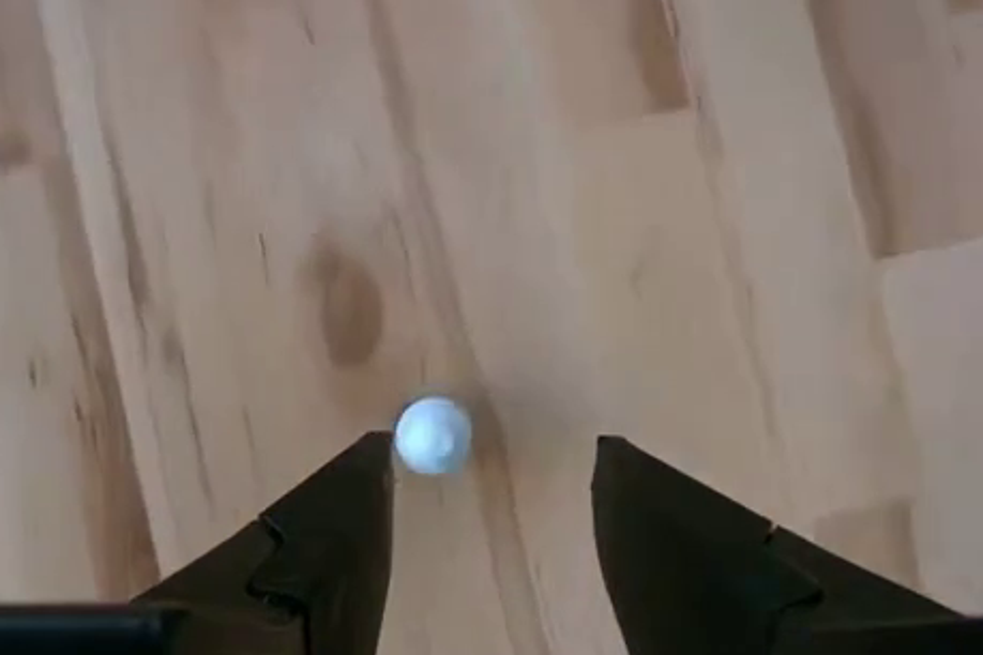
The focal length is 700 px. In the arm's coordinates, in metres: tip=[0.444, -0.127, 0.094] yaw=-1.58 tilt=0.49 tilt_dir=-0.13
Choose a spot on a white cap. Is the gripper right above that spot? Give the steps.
White cap: pixel (435, 435)
Going straight down, the gripper lands at: (461, 460)
Gap right in the image ≈ -0.009 m
Gap up in the image ≈ 0.006 m
Image right, in the arm's axes = (cos(yaw), sin(yaw)) = (cos(-1.58), sin(-1.58)) = (-0.009, -1.000)
Image up, in the arm's axes = (-sin(yaw), cos(yaw)) = (1.000, -0.009)
Move = gap right * image right + gap up * image up = -0.009 * (-0.009, -1.000) + 0.006 * (1.000, -0.009) = (0.006, 0.009) m
Target = tip + move = (0.444, -0.127) + (0.006, 0.009) = (0.450, -0.118) m
Length of the move = sqrt(0.006^2 + 0.009^2) = 0.011 m
Lined up (within 0.02 m)? 0.011 < 0.02, so yes
